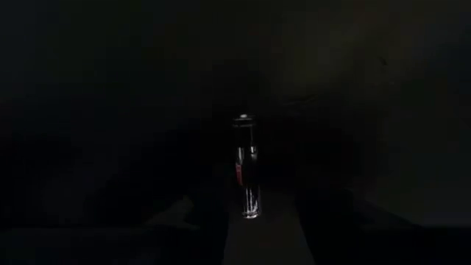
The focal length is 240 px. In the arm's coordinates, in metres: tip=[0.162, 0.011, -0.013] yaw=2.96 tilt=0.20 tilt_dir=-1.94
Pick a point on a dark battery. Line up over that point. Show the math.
Dark battery: pixel (247, 173)
Spot straight below the gripper: (259, 176)
Offset right in the image ≈ -0.006 m
Offset up in the image ≈ 0.003 m
Image right, in the arm's axes = (cos(yaw), sin(yaw)) = (cos(2.96), sin(2.96)) = (-0.984, 0.181)
Image up, in the arm's axes = (-sin(yaw), cos(yaw)) = (-0.181, -0.984)
Move = offset right × image right + offset up × image up = -0.006 × (-0.984, 0.181) + 0.003 × (-0.181, -0.984) = (0.005, -0.004) m
Target = tip + move = (0.162, 0.011) + (0.005, -0.004) = (0.167, 0.007) m
Distance to move = √(0.005² + (-0.004)²) = 0.006 m
Lined up to begin with (within 0.02 m)? 0.006 < 0.02, so yes
